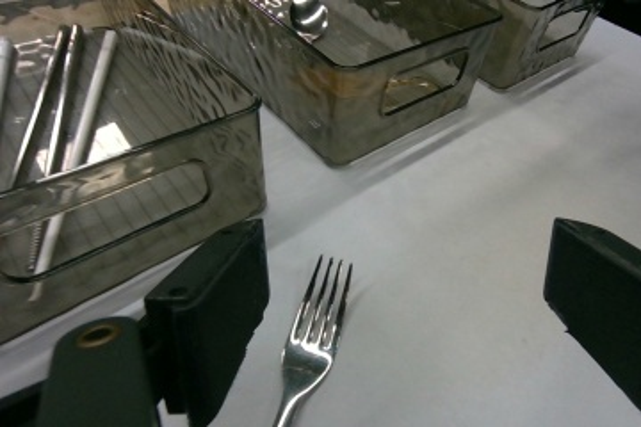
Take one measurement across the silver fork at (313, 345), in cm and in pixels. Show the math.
Real size ≈ 2.4 cm
Edge pixels: (288, 337), (336, 352)
Apparent size = √((336 - 288)² + (352 - 337)²) = 50 px
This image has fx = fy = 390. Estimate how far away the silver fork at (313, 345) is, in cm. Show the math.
Depth = focal length · real size / apparent size = 390 · 2.4 / 50 = 18.7 cm
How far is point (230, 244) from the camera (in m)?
0.08
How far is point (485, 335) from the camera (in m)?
0.20
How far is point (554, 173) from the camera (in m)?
0.29
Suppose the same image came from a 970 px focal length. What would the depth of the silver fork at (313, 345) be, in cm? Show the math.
Depth = focal length · real size / apparent size = 970 · 2.4 / 50 = 46.6 cm
